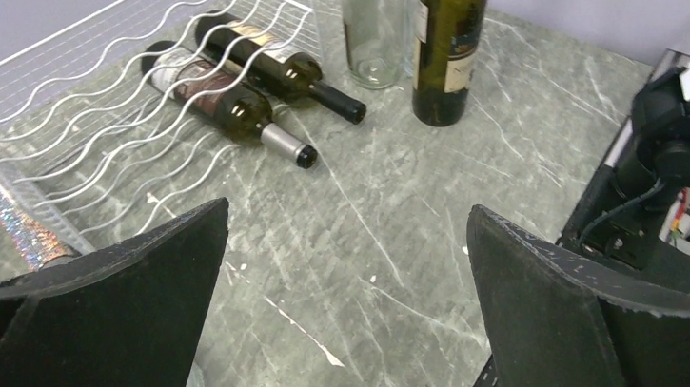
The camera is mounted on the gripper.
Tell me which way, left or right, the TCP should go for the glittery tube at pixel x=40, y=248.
left

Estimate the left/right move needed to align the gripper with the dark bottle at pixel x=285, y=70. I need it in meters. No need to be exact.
0.10 left

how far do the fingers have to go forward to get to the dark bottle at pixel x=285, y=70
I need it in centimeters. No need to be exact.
35

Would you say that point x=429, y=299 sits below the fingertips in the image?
yes

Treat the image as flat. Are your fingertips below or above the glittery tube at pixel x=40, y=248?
above

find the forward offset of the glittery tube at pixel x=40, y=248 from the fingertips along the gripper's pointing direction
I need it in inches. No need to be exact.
5

